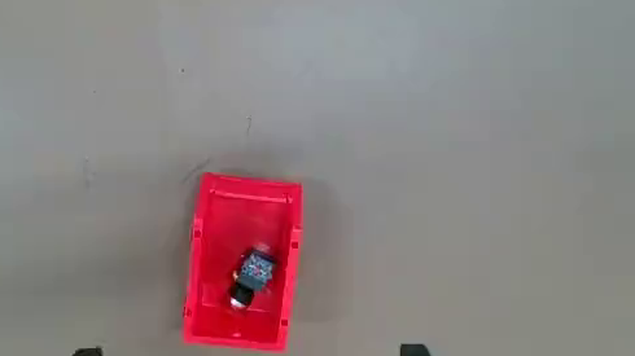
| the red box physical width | 4.3 in |
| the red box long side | 7.0 in |
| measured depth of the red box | 22.9 in |
